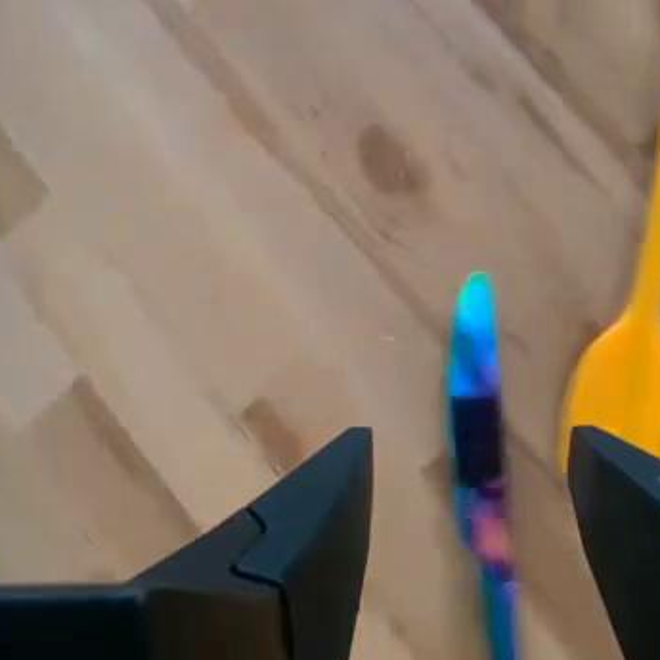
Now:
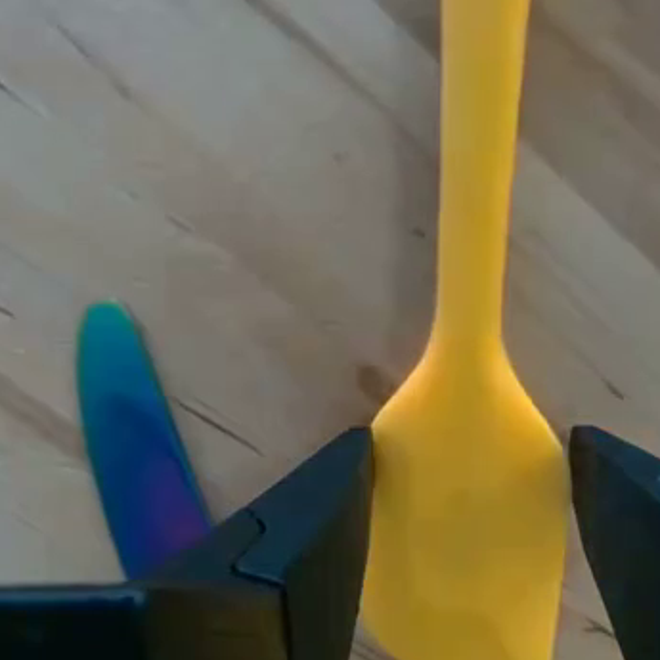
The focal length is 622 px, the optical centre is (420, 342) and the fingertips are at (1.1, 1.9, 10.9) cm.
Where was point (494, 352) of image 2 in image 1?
[657, 323]
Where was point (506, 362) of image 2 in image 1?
out of view
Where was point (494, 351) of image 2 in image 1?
[657, 322]
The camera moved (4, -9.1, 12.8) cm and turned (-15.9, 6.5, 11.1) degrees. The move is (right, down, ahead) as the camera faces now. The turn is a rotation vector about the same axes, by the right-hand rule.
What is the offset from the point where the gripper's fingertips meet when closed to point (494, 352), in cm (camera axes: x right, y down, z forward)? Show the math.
Same point in image 1: (657, 323)
Lens distortion: small
With the camera's turn undone = (657, 323) rotated by (15.9, -6.5, -11.1) degrees = (565, 108)
Disparity in y = 108 - 352 = -244 px
Pixels from centre = 108 - 342 = -234 px
Depth = (focal length * move down - pixels from centre * move ahead) / disparity = (622 * (-9.1) - (-234) * 12.8) / (-244) = (-5660.2 - (-2995.2)) / (-244) = -2665 / (-244) = 10.9 cm
Right of the camera = (x - centre x) * depth / focal length = (494 - 420) * 10.9 / 622 = 1.3 cm
Down from the camera = (y - centre y) * depth / focal length = (352 - 342) * 10.9 / 622 = 0.2 cm
From the fingertips = (right, down, depth) - fingertips = (1.3, 0.2, 10.9) - (1.1, 1.9, 10.9) = (0.2, -1.7, 0.0) cm
Between the fingers? maybe
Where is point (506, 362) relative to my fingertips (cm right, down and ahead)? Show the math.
Same point in image 1: out of view, so can't triangulate
Depth by eye ~ 10.5 cm
Right of the camera = (x - centre x) * depth / focal length = (506 - 420) * 10.5 / 622 = 1.5 cm
Down from the camera = (y - centre y) * depth / focal length = (362 - 342) * 10.5 / 622 = 0.3 cm
From the fingertips = (right, down, depth) - fingertips = (1.5, 0.3, 10.5) - (1.1, 1.9, 10.9) = (0.4, -1.6, -0.4) cm
Between the fingers? maybe
